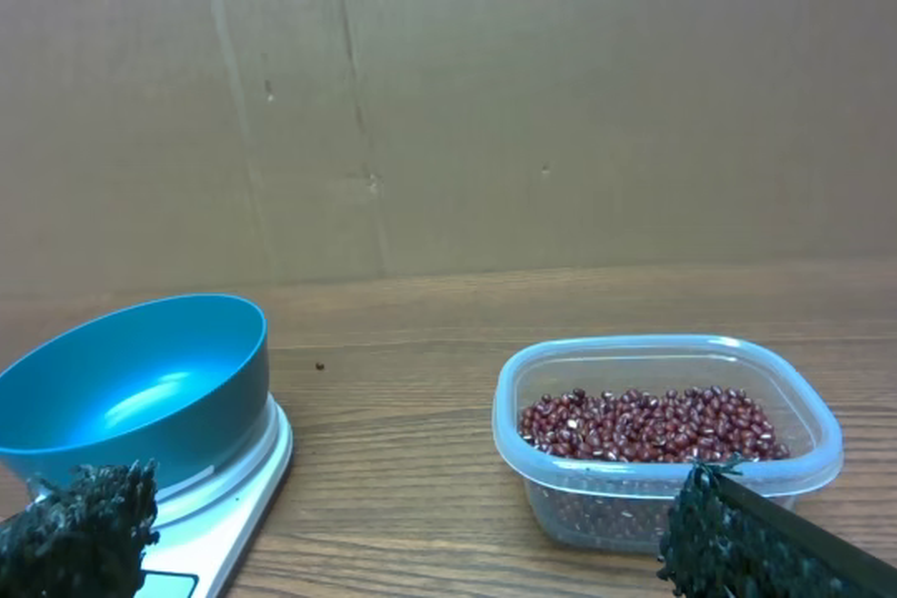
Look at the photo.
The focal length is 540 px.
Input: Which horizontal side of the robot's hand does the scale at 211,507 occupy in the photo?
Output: left
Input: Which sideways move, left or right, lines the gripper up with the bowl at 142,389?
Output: left
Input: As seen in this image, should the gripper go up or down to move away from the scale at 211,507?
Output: up
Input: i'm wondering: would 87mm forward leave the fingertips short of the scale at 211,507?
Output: yep
